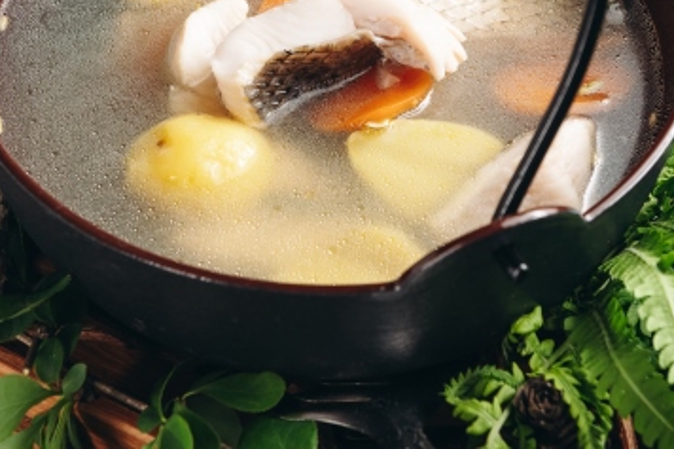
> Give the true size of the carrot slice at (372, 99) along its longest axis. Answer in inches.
1.6 inches.
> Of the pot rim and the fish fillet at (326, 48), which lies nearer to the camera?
The pot rim.
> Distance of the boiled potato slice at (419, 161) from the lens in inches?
26.0 inches.
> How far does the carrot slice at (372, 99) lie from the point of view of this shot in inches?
26.7 inches.
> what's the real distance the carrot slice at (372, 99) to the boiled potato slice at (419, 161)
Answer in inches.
1.2 inches.
